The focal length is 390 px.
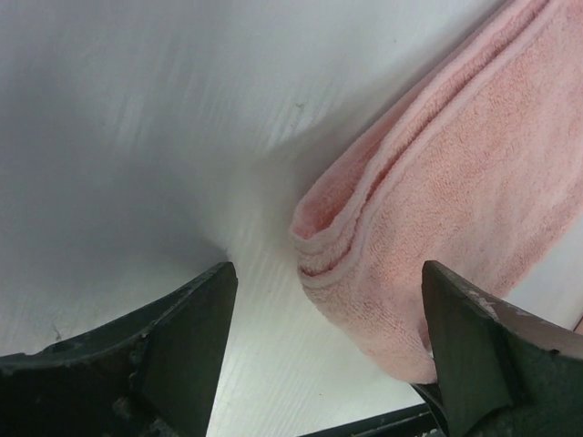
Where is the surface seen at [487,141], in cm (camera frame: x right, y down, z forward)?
(10.0, -3.9, 19.0)

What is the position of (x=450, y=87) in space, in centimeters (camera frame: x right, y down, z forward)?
(6.9, -5.7, 16.4)

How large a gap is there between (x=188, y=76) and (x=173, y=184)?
0.033m

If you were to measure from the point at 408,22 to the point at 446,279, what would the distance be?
100 millimetres

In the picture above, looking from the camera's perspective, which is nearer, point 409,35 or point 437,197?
point 409,35

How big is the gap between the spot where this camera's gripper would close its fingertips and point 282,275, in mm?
28

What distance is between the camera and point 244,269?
0.157 m

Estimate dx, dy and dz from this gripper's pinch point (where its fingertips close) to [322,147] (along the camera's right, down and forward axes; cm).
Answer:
(-0.1, -4.6, 0.3)

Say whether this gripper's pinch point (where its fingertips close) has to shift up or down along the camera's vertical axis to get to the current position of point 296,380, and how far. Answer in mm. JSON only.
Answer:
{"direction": "down", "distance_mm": 67}

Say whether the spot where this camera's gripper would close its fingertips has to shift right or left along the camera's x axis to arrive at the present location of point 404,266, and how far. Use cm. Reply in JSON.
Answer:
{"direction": "right", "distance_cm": 4.4}

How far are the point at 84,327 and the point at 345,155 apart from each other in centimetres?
10.9

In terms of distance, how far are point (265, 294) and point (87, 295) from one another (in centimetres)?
6.7

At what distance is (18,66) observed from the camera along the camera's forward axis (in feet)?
0.315

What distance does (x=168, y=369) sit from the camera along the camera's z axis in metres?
0.091

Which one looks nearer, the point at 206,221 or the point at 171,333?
the point at 171,333

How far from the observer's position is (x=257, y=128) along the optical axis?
0.133m

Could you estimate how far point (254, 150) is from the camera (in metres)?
0.136

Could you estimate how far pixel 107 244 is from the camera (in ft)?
0.409

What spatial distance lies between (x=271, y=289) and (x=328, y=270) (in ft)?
0.089

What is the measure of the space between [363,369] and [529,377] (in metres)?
0.193

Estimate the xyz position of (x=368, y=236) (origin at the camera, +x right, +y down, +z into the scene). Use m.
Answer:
(0.034, 0.008, 0.170)

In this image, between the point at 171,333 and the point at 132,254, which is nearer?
the point at 171,333

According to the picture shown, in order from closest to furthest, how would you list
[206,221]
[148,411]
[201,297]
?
[148,411] → [201,297] → [206,221]

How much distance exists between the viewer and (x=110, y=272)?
129mm

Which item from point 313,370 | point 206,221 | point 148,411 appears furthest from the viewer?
point 313,370

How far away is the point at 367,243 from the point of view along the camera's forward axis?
171mm

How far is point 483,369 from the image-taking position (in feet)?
0.277
